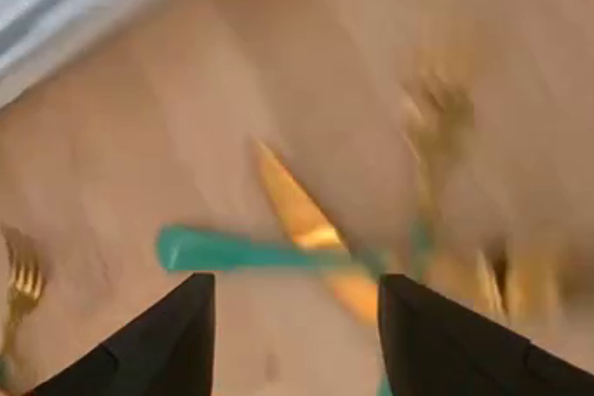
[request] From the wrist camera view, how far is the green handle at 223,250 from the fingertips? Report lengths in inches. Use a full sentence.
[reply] From the end effector fingertips to the green handle at 223,250 it is 6.1 in.
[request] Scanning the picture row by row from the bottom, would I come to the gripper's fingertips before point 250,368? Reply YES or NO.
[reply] NO.
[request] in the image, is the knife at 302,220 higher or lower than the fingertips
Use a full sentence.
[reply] The knife at 302,220 is higher in the image.
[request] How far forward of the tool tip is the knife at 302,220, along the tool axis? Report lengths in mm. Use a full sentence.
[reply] Only counting the approach direction, the knife at 302,220 is forward of the fingertip plane by 134 mm.
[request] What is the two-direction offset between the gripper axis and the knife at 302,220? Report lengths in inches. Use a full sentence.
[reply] It's 0.4 in to the right and 1.5 in down in the gripper's frame.
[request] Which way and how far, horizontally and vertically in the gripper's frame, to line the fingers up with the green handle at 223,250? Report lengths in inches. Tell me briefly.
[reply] Go 1.0 in to the left and 2.2 in down.
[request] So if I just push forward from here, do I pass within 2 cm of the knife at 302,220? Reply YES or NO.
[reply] NO
